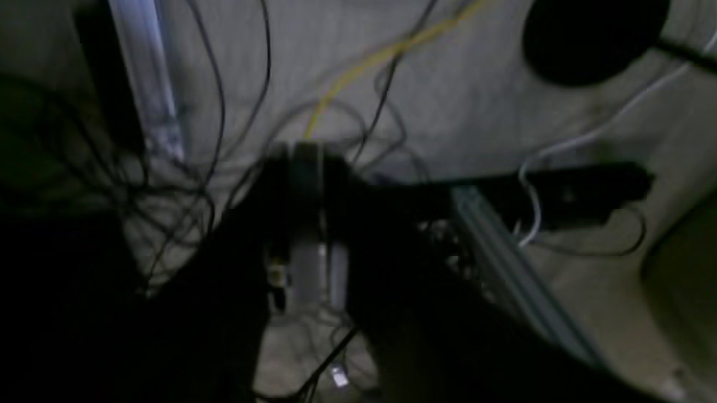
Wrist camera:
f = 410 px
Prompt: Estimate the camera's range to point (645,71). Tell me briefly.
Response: From the lens, point (645,71) is about 34.1 cm away.

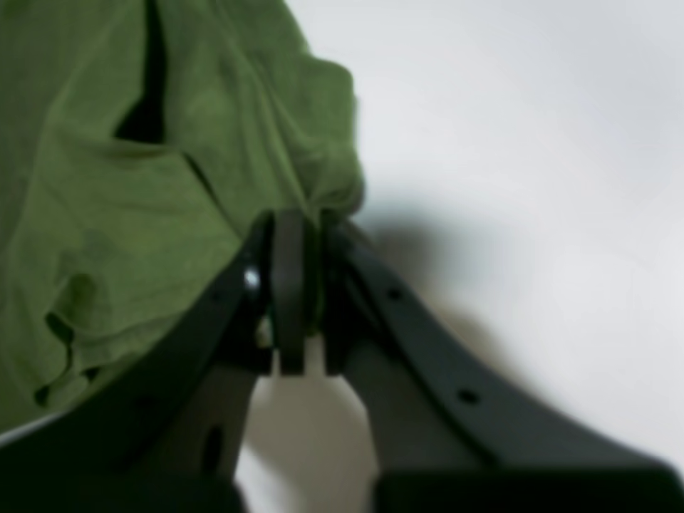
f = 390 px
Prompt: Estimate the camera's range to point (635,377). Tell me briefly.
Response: From the lens, point (635,377) is about 9.5 cm away.

